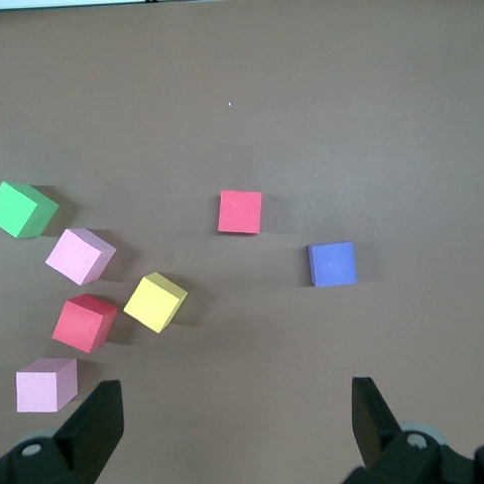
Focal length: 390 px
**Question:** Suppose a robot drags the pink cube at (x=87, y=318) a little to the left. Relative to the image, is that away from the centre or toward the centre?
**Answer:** Away from the centre.

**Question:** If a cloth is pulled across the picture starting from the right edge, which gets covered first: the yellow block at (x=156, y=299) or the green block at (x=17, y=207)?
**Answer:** The yellow block.

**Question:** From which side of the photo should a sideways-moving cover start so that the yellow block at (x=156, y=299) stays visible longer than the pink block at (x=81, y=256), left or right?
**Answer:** Left.

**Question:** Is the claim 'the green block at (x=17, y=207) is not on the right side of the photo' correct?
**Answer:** Yes.

